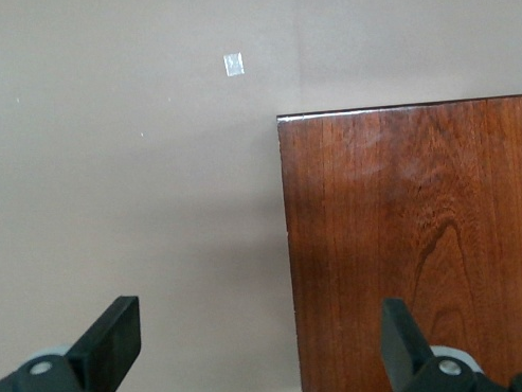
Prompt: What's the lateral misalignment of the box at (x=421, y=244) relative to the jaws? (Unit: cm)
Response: right: 14

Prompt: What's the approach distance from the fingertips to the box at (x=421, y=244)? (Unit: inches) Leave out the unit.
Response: 9

